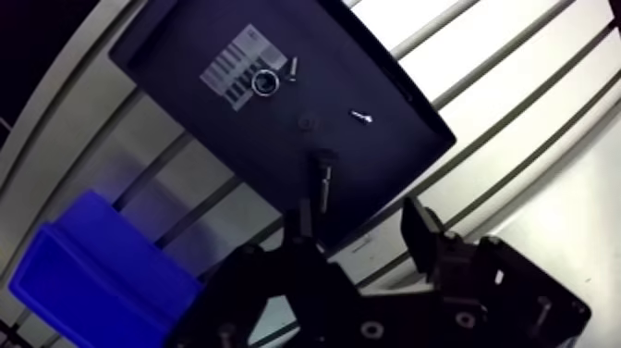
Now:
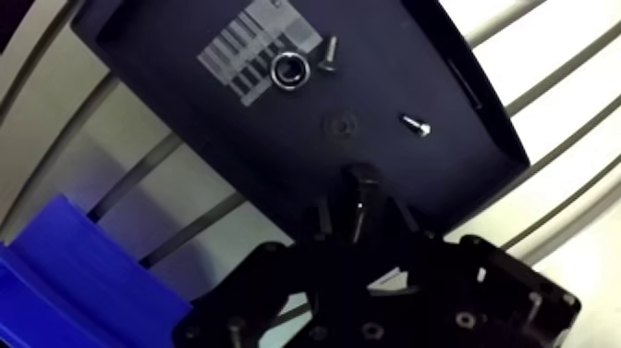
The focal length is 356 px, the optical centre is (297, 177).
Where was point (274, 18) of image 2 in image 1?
[253, 47]
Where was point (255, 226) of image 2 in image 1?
[250, 203]
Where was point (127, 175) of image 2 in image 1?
[146, 170]
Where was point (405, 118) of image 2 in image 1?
[352, 112]
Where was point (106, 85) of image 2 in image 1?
[130, 101]
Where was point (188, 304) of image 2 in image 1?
[195, 281]
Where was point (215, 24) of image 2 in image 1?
[212, 53]
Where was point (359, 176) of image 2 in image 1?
[321, 158]
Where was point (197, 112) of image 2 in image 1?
[200, 117]
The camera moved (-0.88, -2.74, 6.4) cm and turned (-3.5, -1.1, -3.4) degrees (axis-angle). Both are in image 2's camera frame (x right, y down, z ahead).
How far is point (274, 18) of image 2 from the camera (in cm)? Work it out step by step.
Same point in image 1: (253, 47)
Lens distortion: too large to triangulate
Estimated depth ≈ 15.4 cm
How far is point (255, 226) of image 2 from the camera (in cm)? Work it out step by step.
Same point in image 1: (250, 203)
Lens distortion: small
With the camera's turn undone = (250, 203) rotated by (3.5, 1.1, 3.4) degrees = (256, 179)
Shift in y = 179 - 226 = -47 px
Pixels from centre = 179 - 177 = 2 px
Depth = (focal length × move down - pixels from centre × move ahead) / shift = (356 × (-2.74) - 2 × 6.4) / (-47) = (-975.44 - 12.8) / (-47) = -988.24 / (-47) = 21.0 cm
